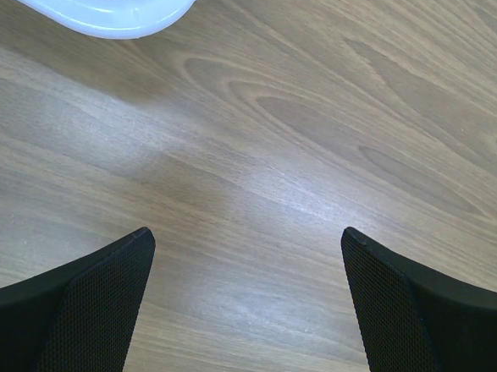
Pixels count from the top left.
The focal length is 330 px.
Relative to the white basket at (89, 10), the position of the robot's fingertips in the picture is lower.
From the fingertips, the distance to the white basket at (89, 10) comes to 106mm.
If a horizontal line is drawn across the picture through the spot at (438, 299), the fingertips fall above it.
